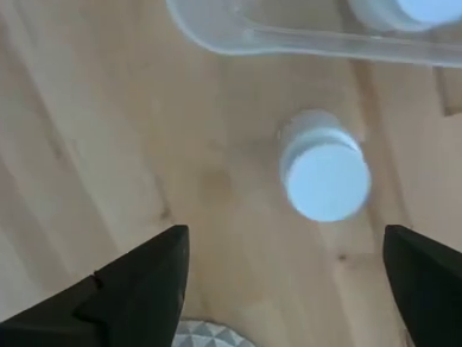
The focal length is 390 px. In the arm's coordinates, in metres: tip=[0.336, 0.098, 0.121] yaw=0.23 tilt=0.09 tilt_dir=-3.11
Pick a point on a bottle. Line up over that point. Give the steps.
Bottle: pixel (327, 180)
Spot straight below the gripper: (296, 169)
Offset right in the image ≈ 0.014 m
Offset up in the image ≈ -0.005 m
Image right, in the arm's axes = (cos(yaw), sin(yaw)) = (cos(0.23), sin(0.23)) = (0.974, 0.228)
Image up, in the arm's axes = (-sin(yaw), cos(yaw)) = (-0.228, 0.974)
Move = offset right * image right + offset up * image up = 0.014 * (0.974, 0.228) + (-0.005) * (-0.228, 0.974) = (0.015, -0.002) m
Goal = tip + move = (0.336, 0.098) + (0.015, -0.002) = (0.351, 0.096) m
Length of the move = sqrt(0.015^2 + (-0.002)^2) = 0.015 m
Already lined up (within 0.02 m)? 0.015 < 0.02, so yes
